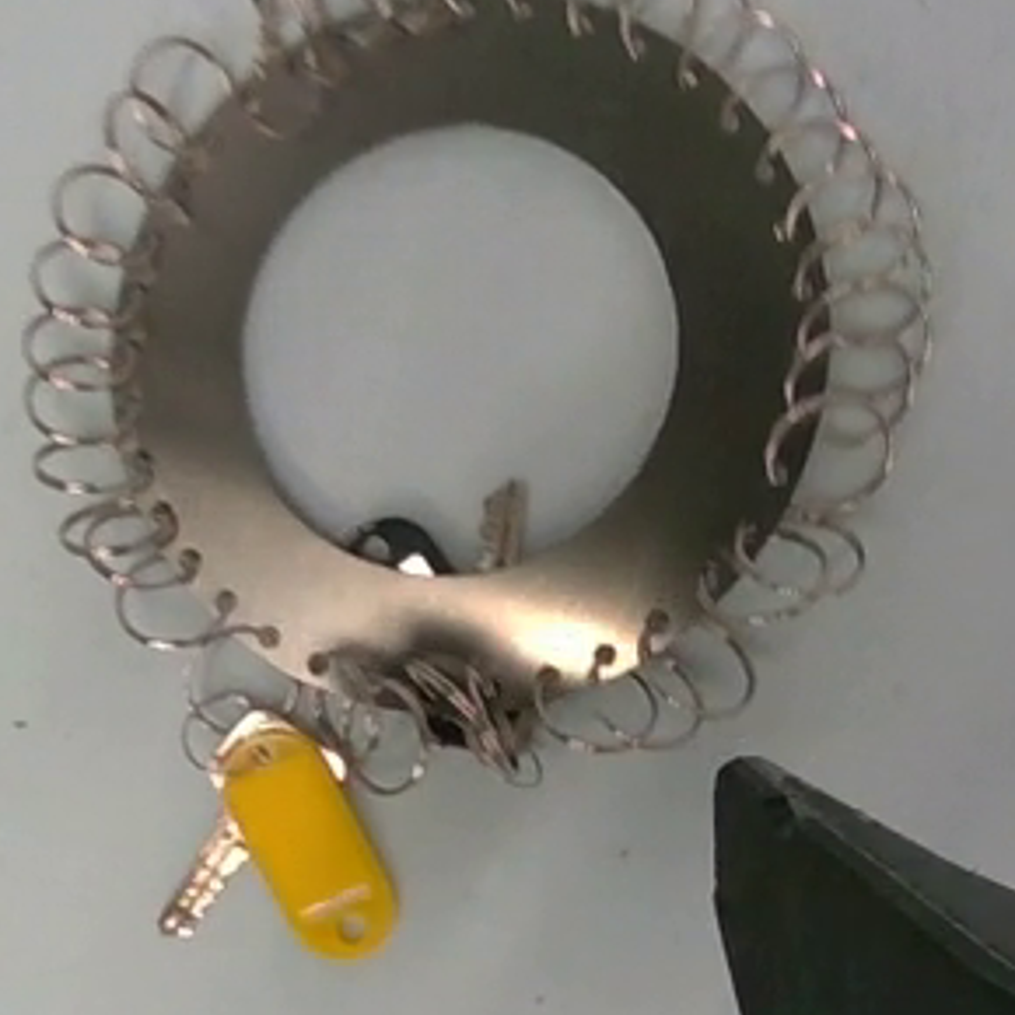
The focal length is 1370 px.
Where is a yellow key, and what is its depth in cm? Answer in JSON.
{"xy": [302, 831], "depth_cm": 26.9}
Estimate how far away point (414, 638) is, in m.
0.270
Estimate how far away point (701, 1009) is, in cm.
25.9
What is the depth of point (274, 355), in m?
0.276
